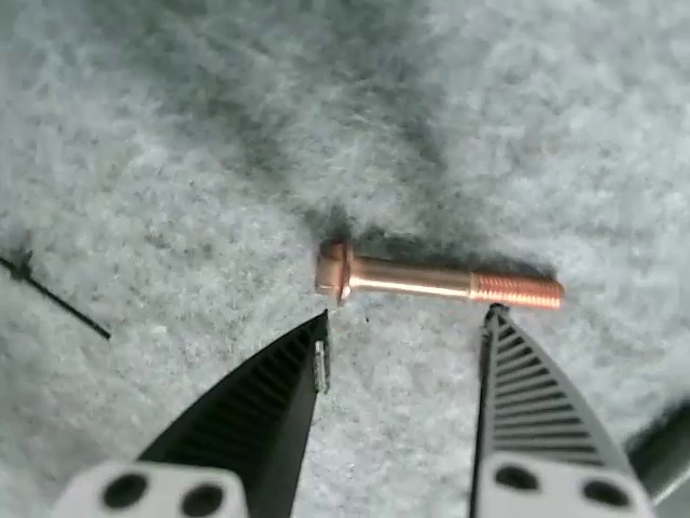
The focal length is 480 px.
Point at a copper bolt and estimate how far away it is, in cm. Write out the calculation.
Location: (431, 283)
Opposite edges: (316, 268), (551, 309)
Size in pixels = sqrt((551 - 316)^2 + (309 - 268)^2) = 239 px
True size: about 7.9 cm
Depth = focal length * true size / size in pixels = 480 * 7.9 / 239 = 15.9 cm
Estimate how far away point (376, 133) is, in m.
0.147
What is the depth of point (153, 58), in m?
0.140
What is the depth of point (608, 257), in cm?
16.2
